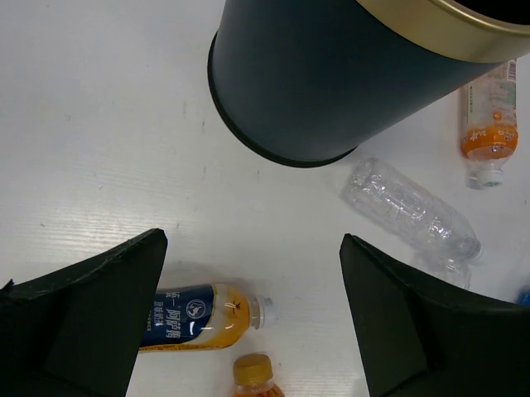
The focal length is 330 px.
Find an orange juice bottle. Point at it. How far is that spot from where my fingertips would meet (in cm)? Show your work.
Where the fingertips would meet: pixel (251, 238), depth ≈ 14.9 cm
Orange juice bottle: pixel (201, 318), depth ≈ 29.3 cm
Forward = object depth - fingertip depth = 29.3 - 14.9 = 14.4 cm
Right of the fingertips ≈ -5.1 cm
Down from the fingertips ≈ 8.9 cm
Total distance = √(forward² + right² + down²) = √(14.4² + (-5.1)² + 8.9²) = 17.7 cm
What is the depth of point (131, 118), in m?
0.357
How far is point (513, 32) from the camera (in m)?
0.165
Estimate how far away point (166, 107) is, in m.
0.369
